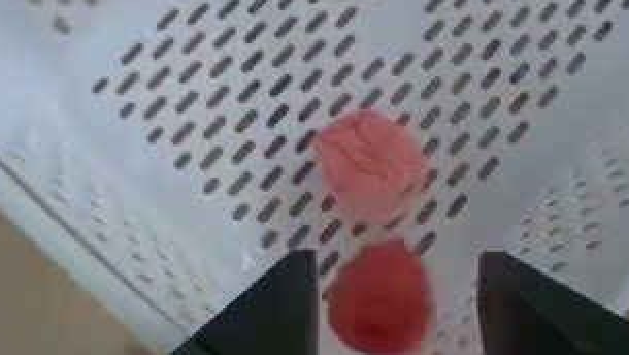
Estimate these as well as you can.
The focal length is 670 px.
Estimate how far from the lens the spot at pixel (580, 176) is. No need to be exact. Tell me briefly. Depth: 178 millimetres.
If I'm looking through this camera, how far away is the spot at pixel (11, 188)? No need to be exact. Tell me briefly. Estimated at 106 millimetres.
Need depth of the spot at pixel (155, 186) from the camera. No need to be exact. Tell me briefly. Estimated at 187 millimetres.
I want to know how far the spot at pixel (621, 325) is from the camera. No need to be exact. Answer in a sentence. The camera is 75 millimetres from the spot at pixel (621, 325).
What's the camera depth reading for the spot at pixel (135, 131)? No need to be exact. Tell me briefly. Around 191 millimetres.
Estimate the camera's range to the spot at pixel (182, 81). No need to be exact. Answer in a sentence. It's about 197 millimetres away.
How far apart, point to point, are the spot at pixel (262, 108) and the spot at pixel (580, 176)? No need to be exact. Tell me briefly. approx 90 millimetres
Tell me the distance between the camera and the spot at pixel (262, 108). No need to be exact. Tell me briefly. Maybe 193 millimetres.
